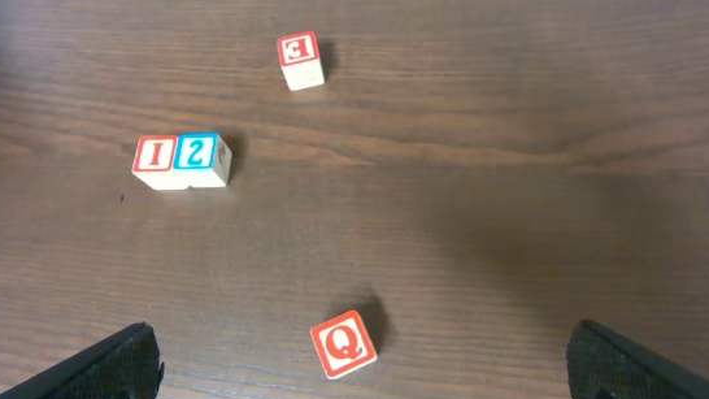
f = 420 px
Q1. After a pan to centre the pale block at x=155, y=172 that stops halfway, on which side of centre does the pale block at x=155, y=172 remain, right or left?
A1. Left

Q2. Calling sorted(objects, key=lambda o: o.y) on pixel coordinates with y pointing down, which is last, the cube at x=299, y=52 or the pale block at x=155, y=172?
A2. The pale block

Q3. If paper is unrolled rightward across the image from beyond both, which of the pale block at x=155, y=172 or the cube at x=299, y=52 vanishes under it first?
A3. The pale block

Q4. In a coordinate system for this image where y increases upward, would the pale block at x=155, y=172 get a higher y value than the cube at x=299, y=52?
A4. No

